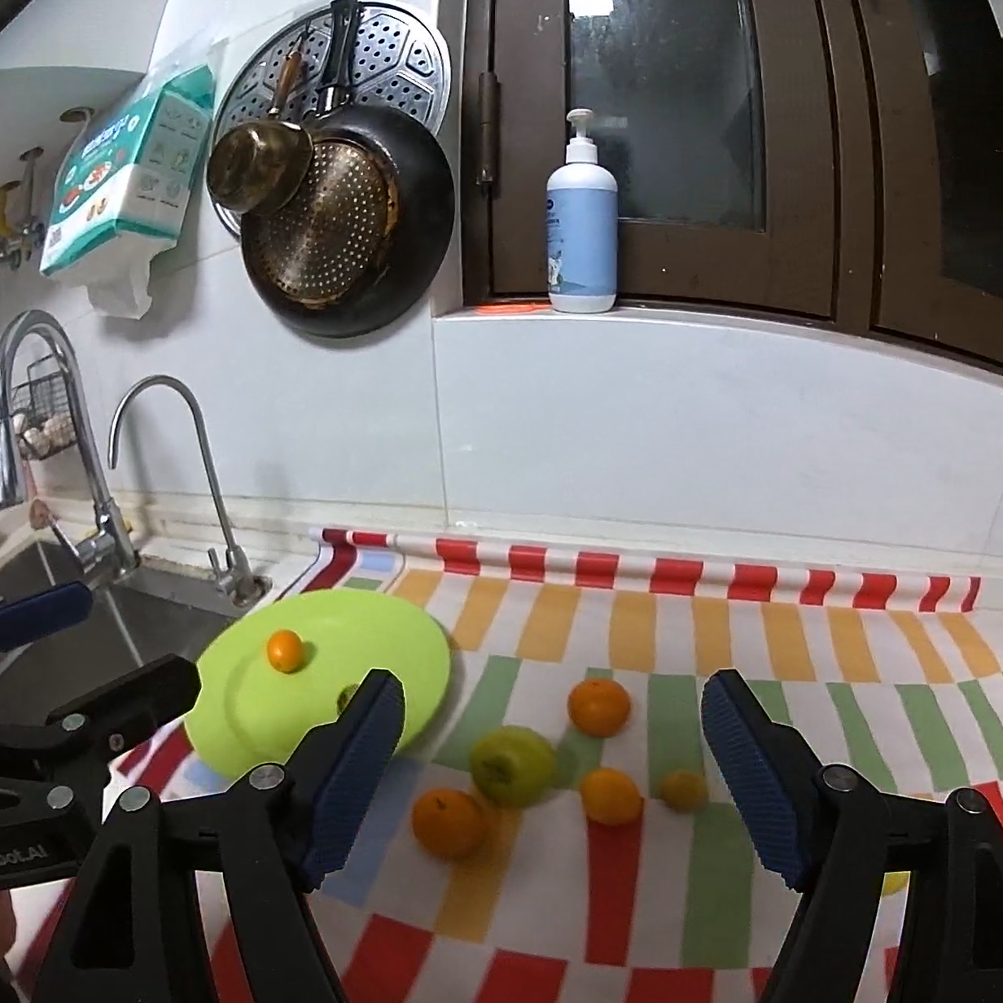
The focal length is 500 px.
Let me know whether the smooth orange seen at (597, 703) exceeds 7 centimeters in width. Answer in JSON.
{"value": false}
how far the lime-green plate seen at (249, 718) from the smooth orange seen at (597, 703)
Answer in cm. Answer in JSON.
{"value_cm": 25.6}
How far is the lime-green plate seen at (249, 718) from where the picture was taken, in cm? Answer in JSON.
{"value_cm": 30.7}
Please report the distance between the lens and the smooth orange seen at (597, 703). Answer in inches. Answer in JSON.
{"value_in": 12.1}
